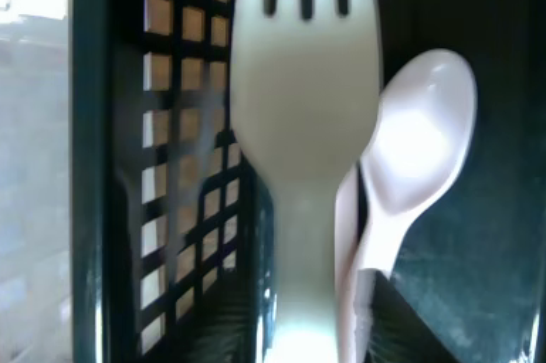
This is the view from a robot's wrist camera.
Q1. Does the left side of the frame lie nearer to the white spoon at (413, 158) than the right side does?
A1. no

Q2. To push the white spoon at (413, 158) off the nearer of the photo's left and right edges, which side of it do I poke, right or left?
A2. left

